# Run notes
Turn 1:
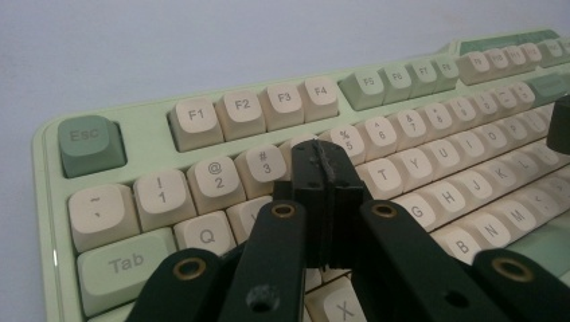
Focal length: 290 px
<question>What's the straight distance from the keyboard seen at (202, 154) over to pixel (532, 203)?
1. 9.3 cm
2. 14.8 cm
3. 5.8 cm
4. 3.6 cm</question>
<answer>2</answer>
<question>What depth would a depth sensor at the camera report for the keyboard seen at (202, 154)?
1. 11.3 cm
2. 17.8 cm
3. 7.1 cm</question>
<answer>1</answer>
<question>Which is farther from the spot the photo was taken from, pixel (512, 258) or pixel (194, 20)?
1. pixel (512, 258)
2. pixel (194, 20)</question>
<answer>2</answer>
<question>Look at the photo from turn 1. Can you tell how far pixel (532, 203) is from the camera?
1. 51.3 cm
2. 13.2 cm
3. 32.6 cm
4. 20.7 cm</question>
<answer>2</answer>
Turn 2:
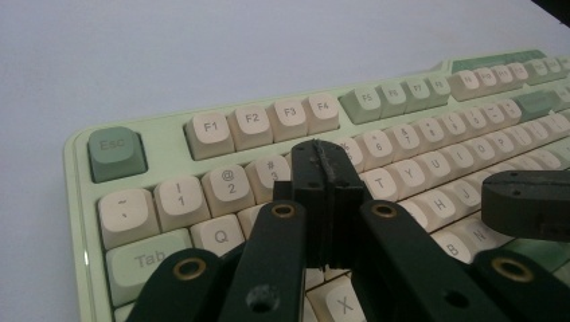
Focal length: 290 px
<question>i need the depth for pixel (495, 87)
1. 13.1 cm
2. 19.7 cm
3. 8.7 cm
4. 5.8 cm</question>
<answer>2</answer>
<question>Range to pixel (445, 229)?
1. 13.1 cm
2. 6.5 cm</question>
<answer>1</answer>
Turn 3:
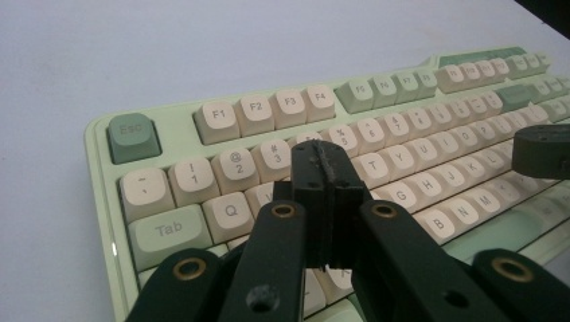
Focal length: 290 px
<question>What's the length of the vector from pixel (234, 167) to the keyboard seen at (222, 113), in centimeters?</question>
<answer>2.8 cm</answer>
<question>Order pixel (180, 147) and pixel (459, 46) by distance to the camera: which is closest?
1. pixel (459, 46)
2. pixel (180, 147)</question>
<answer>2</answer>
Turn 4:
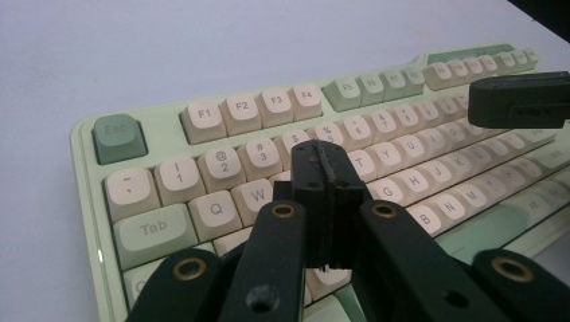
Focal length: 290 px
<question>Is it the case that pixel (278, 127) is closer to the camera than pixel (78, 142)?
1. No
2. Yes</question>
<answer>1</answer>
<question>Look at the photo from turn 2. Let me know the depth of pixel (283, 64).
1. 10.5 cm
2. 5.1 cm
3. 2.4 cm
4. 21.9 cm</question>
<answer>4</answer>
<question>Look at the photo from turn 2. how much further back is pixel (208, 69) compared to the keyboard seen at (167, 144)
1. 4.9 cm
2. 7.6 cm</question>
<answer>2</answer>
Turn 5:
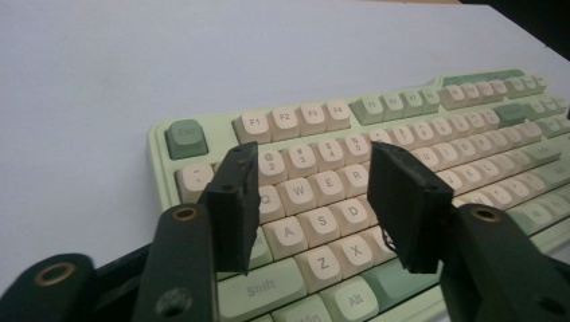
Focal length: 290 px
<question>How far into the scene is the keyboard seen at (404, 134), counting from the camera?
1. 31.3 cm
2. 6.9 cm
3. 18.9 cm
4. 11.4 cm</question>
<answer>3</answer>
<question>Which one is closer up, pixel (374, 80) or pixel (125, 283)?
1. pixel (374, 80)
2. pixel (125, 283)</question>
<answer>2</answer>
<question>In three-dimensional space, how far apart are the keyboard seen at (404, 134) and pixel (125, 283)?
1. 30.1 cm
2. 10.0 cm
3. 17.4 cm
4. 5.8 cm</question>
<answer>3</answer>
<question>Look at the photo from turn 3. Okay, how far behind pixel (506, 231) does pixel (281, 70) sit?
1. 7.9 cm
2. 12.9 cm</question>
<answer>1</answer>
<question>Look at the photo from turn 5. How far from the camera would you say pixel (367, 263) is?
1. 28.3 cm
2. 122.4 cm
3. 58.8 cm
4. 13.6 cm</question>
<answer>4</answer>
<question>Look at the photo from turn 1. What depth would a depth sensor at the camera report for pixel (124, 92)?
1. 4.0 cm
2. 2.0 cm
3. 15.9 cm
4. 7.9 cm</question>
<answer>3</answer>
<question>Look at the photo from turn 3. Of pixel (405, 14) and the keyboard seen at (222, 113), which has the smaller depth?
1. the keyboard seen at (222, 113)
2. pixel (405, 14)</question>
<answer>1</answer>
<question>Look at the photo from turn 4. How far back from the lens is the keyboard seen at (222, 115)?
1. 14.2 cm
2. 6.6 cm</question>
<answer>1</answer>
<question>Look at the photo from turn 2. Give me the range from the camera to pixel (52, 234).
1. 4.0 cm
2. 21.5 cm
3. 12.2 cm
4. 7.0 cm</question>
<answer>3</answer>
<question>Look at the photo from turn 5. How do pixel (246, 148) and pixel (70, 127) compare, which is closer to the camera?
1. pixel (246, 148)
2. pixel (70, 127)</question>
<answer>1</answer>
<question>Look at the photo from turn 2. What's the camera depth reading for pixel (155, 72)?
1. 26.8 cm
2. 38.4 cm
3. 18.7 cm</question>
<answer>3</answer>
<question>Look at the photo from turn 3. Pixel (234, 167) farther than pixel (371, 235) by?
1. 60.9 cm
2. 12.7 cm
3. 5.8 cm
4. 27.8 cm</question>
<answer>3</answer>
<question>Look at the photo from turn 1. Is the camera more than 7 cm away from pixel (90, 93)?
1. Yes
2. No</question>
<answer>1</answer>
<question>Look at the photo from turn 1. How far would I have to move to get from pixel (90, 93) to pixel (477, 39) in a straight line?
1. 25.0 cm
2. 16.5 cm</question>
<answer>1</answer>
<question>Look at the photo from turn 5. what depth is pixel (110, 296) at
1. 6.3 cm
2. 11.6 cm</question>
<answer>1</answer>
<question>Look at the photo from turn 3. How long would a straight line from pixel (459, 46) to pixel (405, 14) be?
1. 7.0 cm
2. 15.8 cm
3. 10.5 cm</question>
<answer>1</answer>
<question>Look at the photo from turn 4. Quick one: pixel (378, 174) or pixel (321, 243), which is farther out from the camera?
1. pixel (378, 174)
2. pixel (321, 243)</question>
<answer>1</answer>
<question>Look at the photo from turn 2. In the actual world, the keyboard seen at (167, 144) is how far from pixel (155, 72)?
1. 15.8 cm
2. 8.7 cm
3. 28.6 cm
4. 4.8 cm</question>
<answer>2</answer>
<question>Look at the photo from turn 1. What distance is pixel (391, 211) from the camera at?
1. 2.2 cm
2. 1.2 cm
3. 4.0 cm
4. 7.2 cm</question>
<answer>4</answer>
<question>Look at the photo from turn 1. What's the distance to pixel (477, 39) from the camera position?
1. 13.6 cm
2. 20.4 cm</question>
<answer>2</answer>
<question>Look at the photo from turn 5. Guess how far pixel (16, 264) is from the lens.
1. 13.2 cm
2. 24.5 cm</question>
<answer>1</answer>
